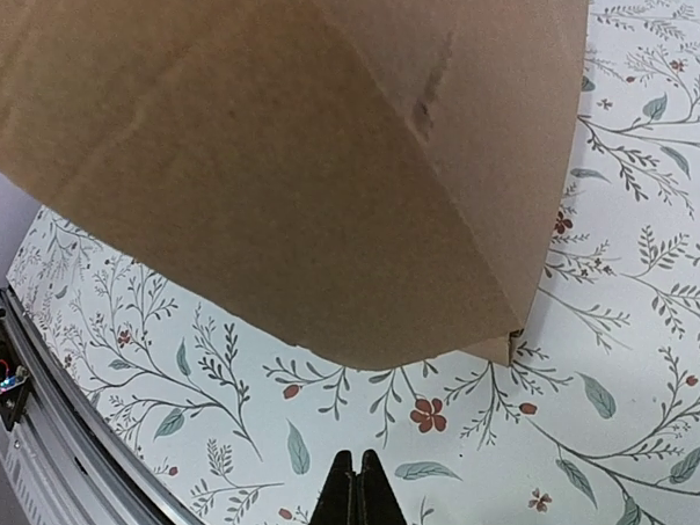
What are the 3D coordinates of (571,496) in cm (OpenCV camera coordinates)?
(10.0, 10.6, 13.8)

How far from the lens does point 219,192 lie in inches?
2.49

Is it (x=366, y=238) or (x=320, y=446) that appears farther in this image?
(x=320, y=446)

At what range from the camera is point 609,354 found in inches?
6.22

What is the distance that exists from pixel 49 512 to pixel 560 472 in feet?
1.325

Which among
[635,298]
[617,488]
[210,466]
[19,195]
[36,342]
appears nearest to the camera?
[617,488]

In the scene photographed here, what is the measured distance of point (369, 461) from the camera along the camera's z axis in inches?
3.29

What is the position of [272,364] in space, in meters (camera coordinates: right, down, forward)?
(-0.045, 0.060, 0.223)

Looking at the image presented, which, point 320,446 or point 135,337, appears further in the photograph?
point 135,337

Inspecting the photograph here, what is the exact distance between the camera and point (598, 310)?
6.63 inches

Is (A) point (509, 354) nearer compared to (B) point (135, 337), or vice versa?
(A) point (509, 354)

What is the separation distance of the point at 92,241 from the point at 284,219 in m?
0.397

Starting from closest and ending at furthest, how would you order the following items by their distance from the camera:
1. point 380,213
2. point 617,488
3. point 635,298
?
point 380,213
point 617,488
point 635,298

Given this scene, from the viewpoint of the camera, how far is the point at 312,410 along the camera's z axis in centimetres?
20.3

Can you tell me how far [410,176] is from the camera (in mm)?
65

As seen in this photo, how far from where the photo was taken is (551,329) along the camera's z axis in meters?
0.175

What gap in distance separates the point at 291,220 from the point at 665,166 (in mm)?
233

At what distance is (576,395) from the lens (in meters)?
0.157

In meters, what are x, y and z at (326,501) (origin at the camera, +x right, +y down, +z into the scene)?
(-0.005, 0.047, 0.069)

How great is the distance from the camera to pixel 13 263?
0.458m

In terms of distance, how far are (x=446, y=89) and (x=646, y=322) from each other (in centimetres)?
16.9

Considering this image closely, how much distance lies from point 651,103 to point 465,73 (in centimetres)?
23.3

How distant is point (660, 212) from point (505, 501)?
0.172m
